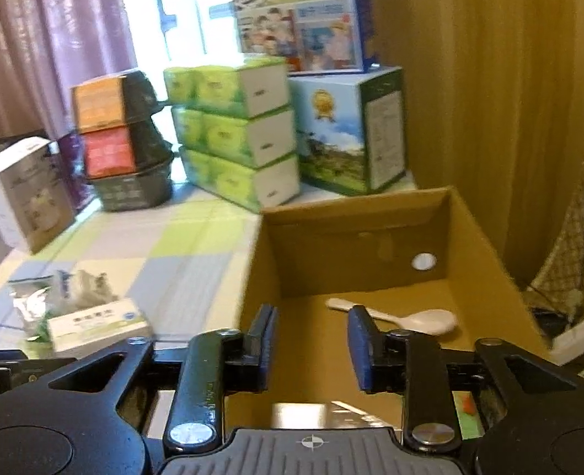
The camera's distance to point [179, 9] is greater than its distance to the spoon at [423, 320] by 114.8cm.
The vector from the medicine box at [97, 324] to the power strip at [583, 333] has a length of 79.4cm.
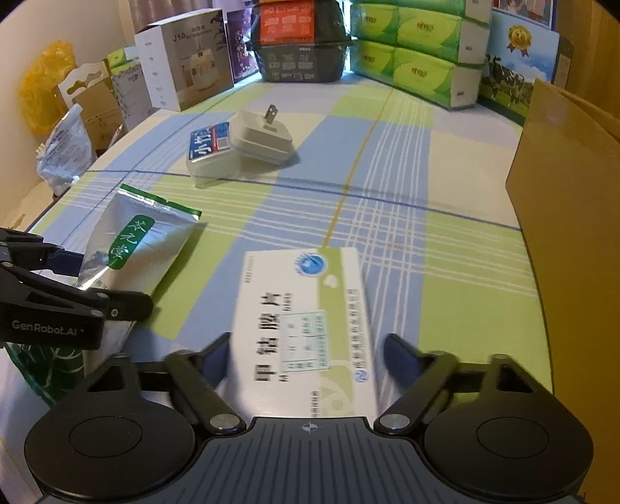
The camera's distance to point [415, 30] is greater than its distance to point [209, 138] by 4.7cm.
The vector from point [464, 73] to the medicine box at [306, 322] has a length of 45.8cm.
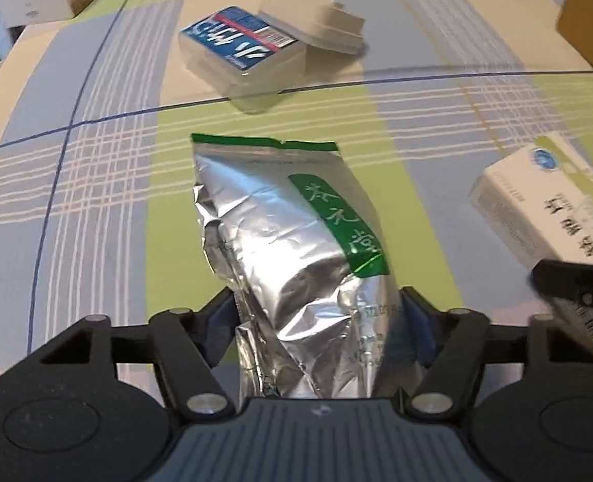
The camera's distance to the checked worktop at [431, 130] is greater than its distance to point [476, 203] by 3.2cm.
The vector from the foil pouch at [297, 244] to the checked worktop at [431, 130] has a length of 14.3cm.
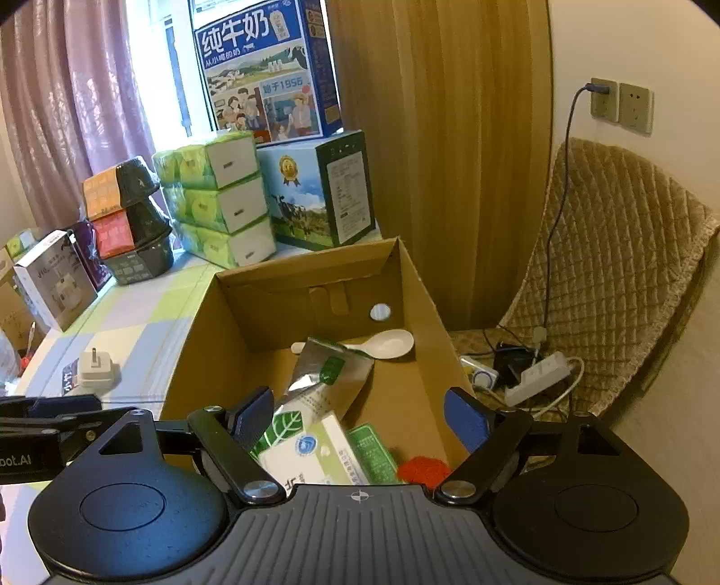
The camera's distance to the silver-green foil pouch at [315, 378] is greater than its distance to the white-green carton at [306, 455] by 9.5cm.
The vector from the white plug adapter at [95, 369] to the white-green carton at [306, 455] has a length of 38.8cm.
